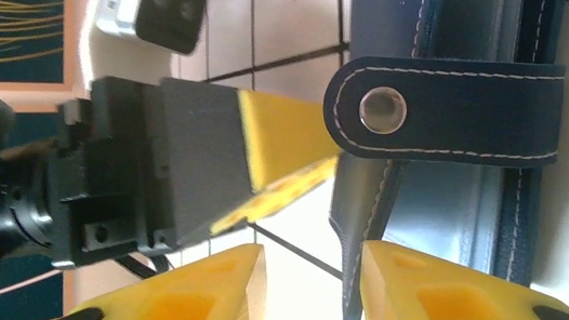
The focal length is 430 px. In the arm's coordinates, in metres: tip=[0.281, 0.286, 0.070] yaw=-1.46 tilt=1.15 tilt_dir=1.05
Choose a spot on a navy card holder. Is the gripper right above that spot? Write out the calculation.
Navy card holder: pixel (441, 111)
Spot straight below the gripper: (457, 240)
Error right in the image ≈ 0.024 m (measured parallel to the ground, though from here the point appears left of the landing spot)
Error up in the image ≈ 0.032 m
Image right, in the arm's axes = (cos(yaw), sin(yaw)) = (cos(-1.46), sin(-1.46)) = (0.111, -0.994)
Image up, in the arm's axes = (-sin(yaw), cos(yaw)) = (0.994, 0.111)
Move = error right · image right + error up · image up = 0.024 · (0.111, -0.994) + 0.032 · (0.994, 0.111) = (0.034, -0.020) m
Target = tip + move = (0.281, 0.286) + (0.034, -0.020) = (0.315, 0.266) m
Distance to move = √(0.034² + (-0.020)²) = 0.039 m
Lined up (within 0.02 m)? 0.039 ≥ 0.02, so no
